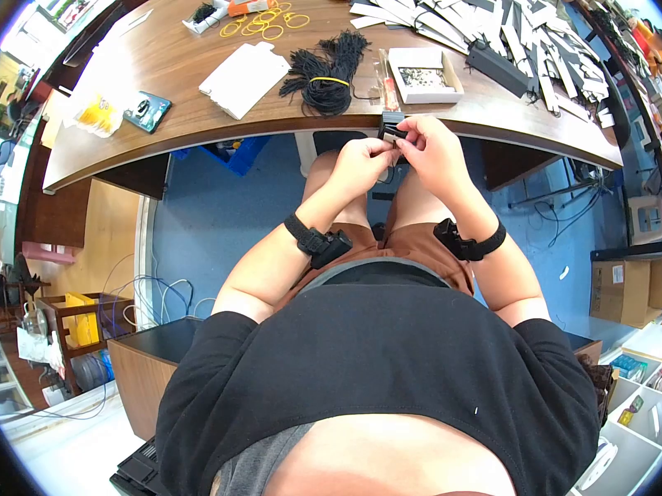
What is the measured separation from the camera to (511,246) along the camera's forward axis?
0.286m

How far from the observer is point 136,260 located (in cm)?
109.8

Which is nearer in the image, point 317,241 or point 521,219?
point 317,241

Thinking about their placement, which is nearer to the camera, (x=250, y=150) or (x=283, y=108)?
(x=283, y=108)

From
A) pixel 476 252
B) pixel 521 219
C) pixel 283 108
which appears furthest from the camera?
pixel 521 219

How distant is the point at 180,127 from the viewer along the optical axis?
0.364 metres

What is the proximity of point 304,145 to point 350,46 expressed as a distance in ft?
1.771

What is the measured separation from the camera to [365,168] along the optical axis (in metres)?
0.328

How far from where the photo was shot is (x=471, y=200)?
0.273 m

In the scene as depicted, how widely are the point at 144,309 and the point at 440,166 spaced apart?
57.53 inches

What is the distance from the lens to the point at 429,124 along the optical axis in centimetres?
27.3

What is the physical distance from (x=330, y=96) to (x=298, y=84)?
0.067m

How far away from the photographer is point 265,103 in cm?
35.1

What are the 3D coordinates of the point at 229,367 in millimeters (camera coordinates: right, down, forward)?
(-87, 101, 187)

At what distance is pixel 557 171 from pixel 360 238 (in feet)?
4.743

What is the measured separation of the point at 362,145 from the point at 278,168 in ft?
2.753

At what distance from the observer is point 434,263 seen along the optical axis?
46.7 centimetres

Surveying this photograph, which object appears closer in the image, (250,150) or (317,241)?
(317,241)

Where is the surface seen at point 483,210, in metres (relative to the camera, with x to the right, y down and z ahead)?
(0.190, -0.046, 0.278)

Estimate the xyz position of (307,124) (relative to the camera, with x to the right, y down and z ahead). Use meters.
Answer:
(-0.038, -0.188, 0.356)

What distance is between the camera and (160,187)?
1.122 meters

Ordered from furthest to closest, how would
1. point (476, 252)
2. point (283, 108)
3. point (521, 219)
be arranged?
point (521, 219) > point (283, 108) > point (476, 252)

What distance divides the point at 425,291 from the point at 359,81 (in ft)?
1.089
